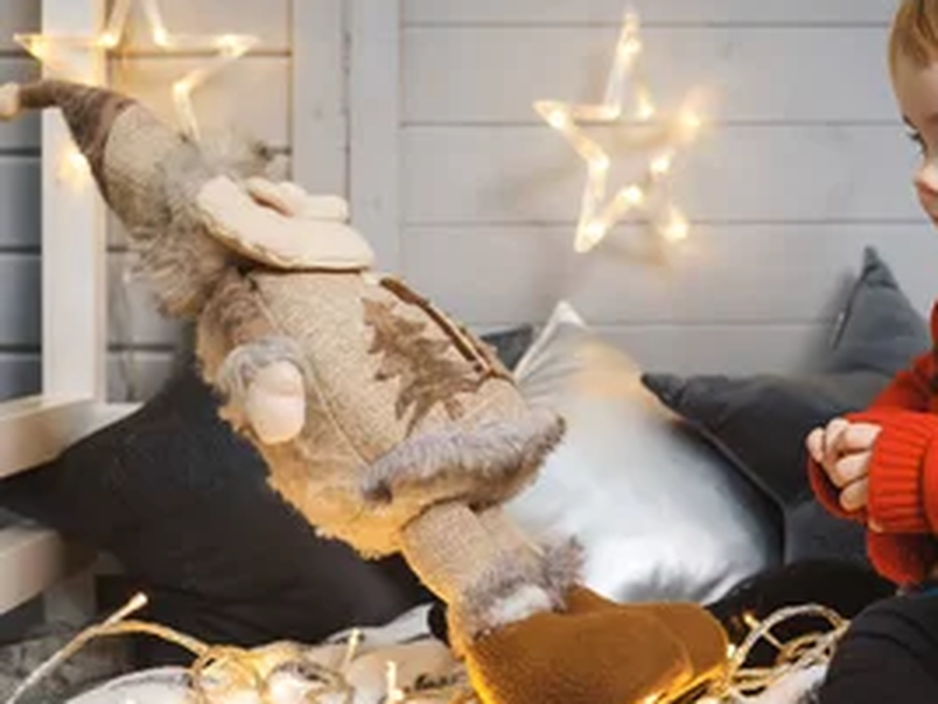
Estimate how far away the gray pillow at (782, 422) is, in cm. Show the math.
Edges: (871, 249), (784, 562)
Actual size ≈ 28.8 cm
Size in the image = √((871 − 784)² + (562 − 249)²) = 325 px
Focal length ≈ 1860 px
Depth = focal length × actual size ÷ size in the image = 1860 × 28.8 ÷ 325 = 164.8 cm
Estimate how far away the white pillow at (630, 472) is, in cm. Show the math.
Edges: (533, 340), (761, 573)
Actual size ≈ 29.2 cm
Size in the image = √((761 − 533)² + (573 − 340)²) = 326 px
Depth = focal length × actual size ÷ size in the image = 1860 × 29.2 ÷ 326 = 166.6 cm
